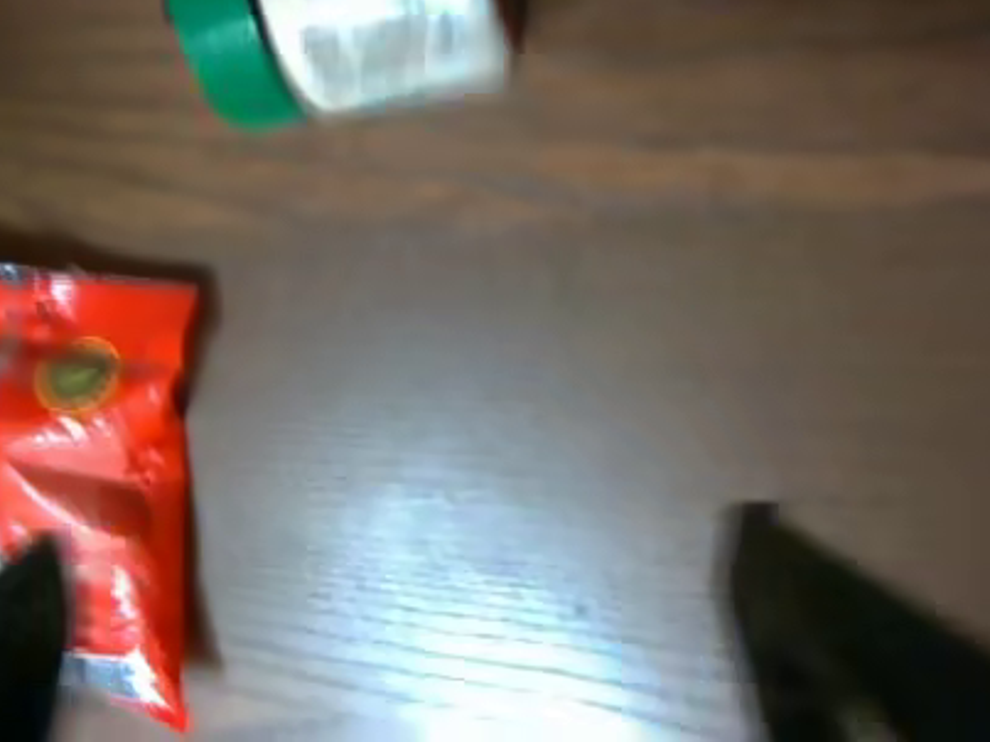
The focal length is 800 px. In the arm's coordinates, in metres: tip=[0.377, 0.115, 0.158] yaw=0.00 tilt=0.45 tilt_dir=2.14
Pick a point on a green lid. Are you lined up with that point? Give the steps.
Green lid: at (214, 13)
Going straight down, the gripper lands at: (513, 379)
Error right in the image ≈ -0.069 m
Error up in the image ≈ 0.101 m
Image right, in the arm's axes = (cos(yaw), sin(yaw)) = (cos(0.00), sin(0.00)) = (1.000, 0.000)
Image up, in the arm's axes = (-sin(yaw), cos(yaw)) = (0.000, 1.000)
Move = error right × image right + error up × image up = -0.069 × (1.000, 0.000) + 0.101 × (0.000, 1.000) = (-0.069, 0.101) m
New position = tip + move = (0.377, 0.115) + (-0.069, 0.101) = (0.308, 0.216) m
Length of the move = √((-0.069)² + 0.101²) = 0.122 m
Lined up (within 0.02 m)? 0.122 ≥ 0.02, so no
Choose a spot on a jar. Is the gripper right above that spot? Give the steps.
Jar: at (340, 8)
Going straight down, the gripper lands at: (513, 379)
Error right in the image ≈ -0.036 m
Error up in the image ≈ 0.099 m
Image right, in the arm's axes = (cos(yaw), sin(yaw)) = (cos(0.00), sin(0.00)) = (1.000, 0.000)
Image up, in the arm's axes = (-sin(yaw), cos(yaw)) = (0.000, 1.000)
Move = error right × image right + error up × image up = -0.036 × (1.000, 0.000) + 0.099 × (0.000, 1.000) = (-0.036, 0.099) m
New position = tip + move = (0.377, 0.115) + (-0.036, 0.099) = (0.341, 0.214) m
Length of the move = √((-0.036)² + 0.099²) = 0.105 m
Lined up (within 0.02 m)? 0.105 ≥ 0.02, so no
